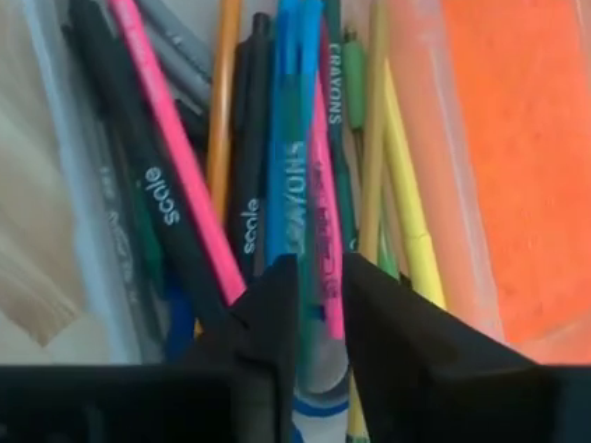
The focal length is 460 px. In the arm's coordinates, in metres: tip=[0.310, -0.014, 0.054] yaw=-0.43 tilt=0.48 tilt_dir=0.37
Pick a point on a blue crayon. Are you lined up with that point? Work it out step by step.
Blue crayon: pixel (296, 192)
Spot straight below the gripper: (260, 245)
Gap right in the image: about 0.013 m
Gap up in the image: about 0.018 m
Image right, in the arm's axes = (cos(yaw), sin(yaw)) = (cos(-0.43), sin(-0.43)) = (0.909, -0.417)
Image up, in the arm's axes = (-sin(yaw), cos(yaw)) = (0.417, 0.909)
Move = gap right * image right + gap up * image up = 0.013 * (0.909, -0.417) + 0.018 * (0.417, 0.909) = (0.019, 0.011) m
New position = tip + move = (0.310, -0.014) + (0.019, 0.011) = (0.329, -0.003) m
Distance to move = sqrt(0.019^2 + 0.011^2) = 0.022 m
Lined up (within 0.02 m)? 0.022 >= 0.02, so no
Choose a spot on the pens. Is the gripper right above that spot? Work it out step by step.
Pens: pixel (246, 150)
Spot straight below the gripper: (260, 245)
Gap right in the image: about -0.004 m
Gap up in the image: about 0.032 m
Image right, in the arm's axes = (cos(yaw), sin(yaw)) = (cos(-0.43), sin(-0.43)) = (0.909, -0.417)
Image up, in the arm's axes = (-sin(yaw), cos(yaw)) = (0.417, 0.909)
Move = gap right * image right + gap up * image up = -0.004 * (0.909, -0.417) + 0.032 * (0.417, 0.909) = (0.010, 0.031) m
New position = tip + move = (0.310, -0.014) + (0.010, 0.031) = (0.320, 0.017) m
Distance to move = sqrt(0.010^2 + 0.031^2) = 0.033 m
Lined up (within 0.02 m)? 0.033 >= 0.02, so no
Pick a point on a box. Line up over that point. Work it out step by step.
Box: pixel (80, 106)
Spot straight below the gripper: (260, 245)
Gap right in the image: about -0.057 m
Gap up in the image: about 0.044 m
Image right, in the arm's axes = (cos(yaw), sin(yaw)) = (cos(-0.43), sin(-0.43)) = (0.909, -0.417)
Image up, in the arm's axes = (-sin(yaw), cos(yaw)) = (0.417, 0.909)
Move = gap right * image right + gap up * image up = -0.057 * (0.909, -0.417) + 0.044 * (0.417, 0.909) = (-0.033, 0.064) m
New position = tip + move = (0.310, -0.014) + (-0.033, 0.064) = (0.277, 0.050) m
Distance to move = sqrt((-0.033)^2 + 0.064^2) = 0.072 m
Already lined up (within 0.02 m)? 0.072 >= 0.02, so no
